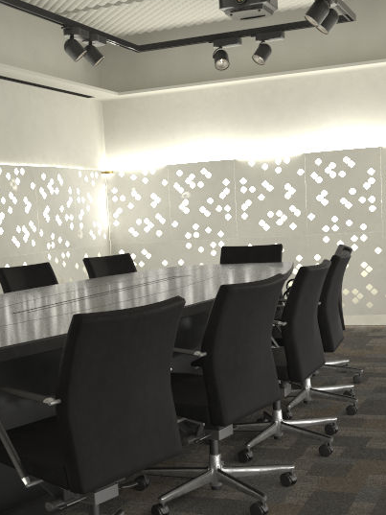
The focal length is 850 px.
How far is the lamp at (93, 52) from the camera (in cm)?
506.7
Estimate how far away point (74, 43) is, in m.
4.802
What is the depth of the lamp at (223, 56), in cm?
540.8
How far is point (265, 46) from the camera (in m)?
5.243
